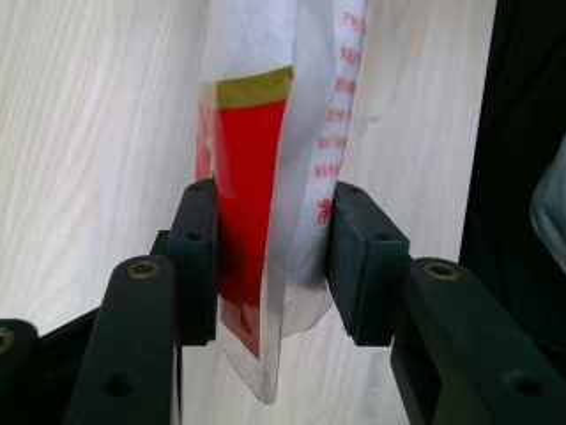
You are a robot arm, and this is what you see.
<question>What depth does the camera see the point at (351, 130) at?
Options: 143 millimeters | 78 millimeters | 262 millimeters | 42 millimeters</question>
<answer>262 millimeters</answer>
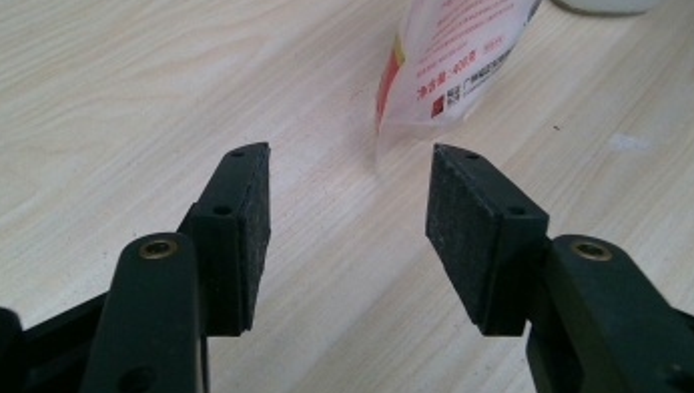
<question>What depth does the camera see the point at (636, 319) at?
Options: 61 millimeters | 29 millimeters</question>
<answer>61 millimeters</answer>
